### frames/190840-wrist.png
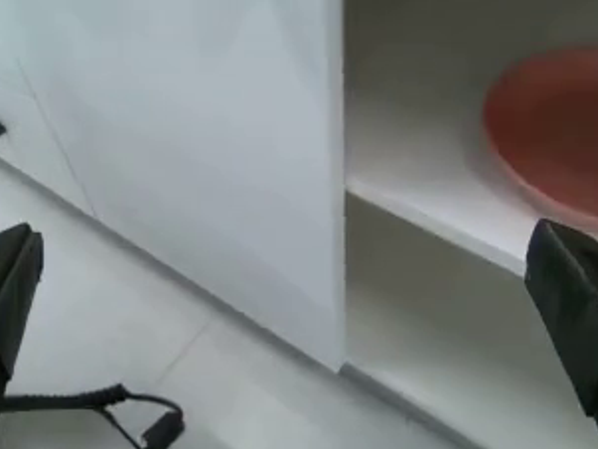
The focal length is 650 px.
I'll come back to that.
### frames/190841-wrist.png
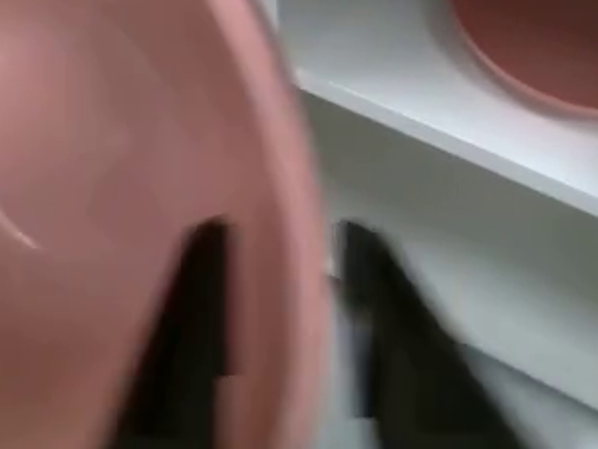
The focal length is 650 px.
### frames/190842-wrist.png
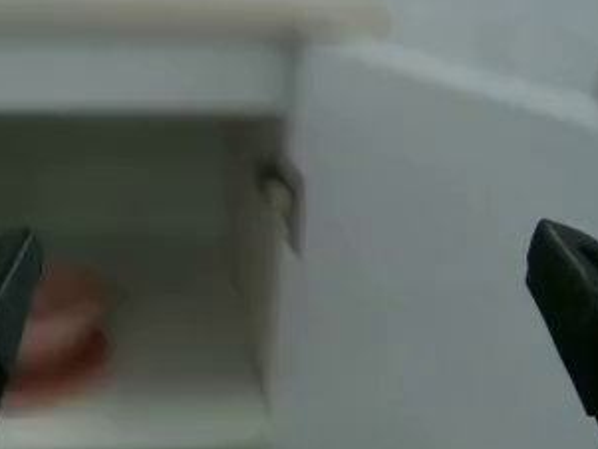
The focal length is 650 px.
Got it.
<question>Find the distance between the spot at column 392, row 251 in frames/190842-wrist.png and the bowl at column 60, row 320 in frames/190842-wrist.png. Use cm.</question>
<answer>37.8 centimetres</answer>
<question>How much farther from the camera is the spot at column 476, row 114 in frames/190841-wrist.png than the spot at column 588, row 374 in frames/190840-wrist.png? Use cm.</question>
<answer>23.6 centimetres</answer>
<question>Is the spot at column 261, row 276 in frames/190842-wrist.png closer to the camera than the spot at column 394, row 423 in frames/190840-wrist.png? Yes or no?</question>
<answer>yes</answer>
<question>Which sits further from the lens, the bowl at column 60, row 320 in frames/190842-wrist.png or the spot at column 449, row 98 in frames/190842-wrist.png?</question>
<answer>the bowl at column 60, row 320 in frames/190842-wrist.png</answer>
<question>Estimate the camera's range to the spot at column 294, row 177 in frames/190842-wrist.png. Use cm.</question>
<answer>47.9 centimetres</answer>
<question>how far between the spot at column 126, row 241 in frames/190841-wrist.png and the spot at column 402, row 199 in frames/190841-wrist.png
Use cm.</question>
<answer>46.2 centimetres</answer>
